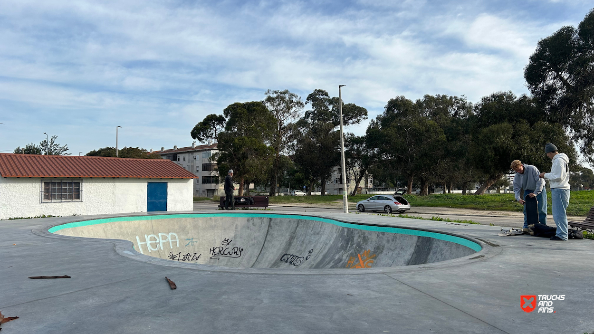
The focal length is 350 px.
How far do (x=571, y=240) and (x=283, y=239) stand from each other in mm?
9553

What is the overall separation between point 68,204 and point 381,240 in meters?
16.5

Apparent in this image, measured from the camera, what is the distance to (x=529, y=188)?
8.63m

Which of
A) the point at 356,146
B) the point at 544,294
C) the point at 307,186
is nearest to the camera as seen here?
the point at 544,294

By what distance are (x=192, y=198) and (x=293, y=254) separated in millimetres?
12183

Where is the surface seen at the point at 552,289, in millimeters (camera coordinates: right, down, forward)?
(3023, 1443, 4180)

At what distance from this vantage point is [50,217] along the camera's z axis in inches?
659

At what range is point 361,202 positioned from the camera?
27016mm

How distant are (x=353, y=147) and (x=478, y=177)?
22.1 metres

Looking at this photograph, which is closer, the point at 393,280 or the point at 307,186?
the point at 393,280

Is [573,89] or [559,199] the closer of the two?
[559,199]

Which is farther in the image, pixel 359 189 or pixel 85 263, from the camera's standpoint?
pixel 359 189

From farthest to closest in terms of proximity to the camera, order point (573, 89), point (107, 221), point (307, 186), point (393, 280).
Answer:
point (307, 186), point (573, 89), point (107, 221), point (393, 280)

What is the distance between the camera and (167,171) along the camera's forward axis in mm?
22688

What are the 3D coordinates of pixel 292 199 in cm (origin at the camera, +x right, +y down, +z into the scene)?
(-52, 422, 4553)

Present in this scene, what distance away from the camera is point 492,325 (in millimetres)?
3100

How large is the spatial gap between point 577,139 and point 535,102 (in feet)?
15.0

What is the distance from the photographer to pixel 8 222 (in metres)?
14.2

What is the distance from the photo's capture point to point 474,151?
102 feet

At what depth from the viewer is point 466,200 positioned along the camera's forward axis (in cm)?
3266

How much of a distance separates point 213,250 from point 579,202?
87.9 feet

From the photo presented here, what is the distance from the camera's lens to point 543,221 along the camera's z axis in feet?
28.8

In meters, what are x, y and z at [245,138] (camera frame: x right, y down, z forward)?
(-6.24, -3.51, 42.78)
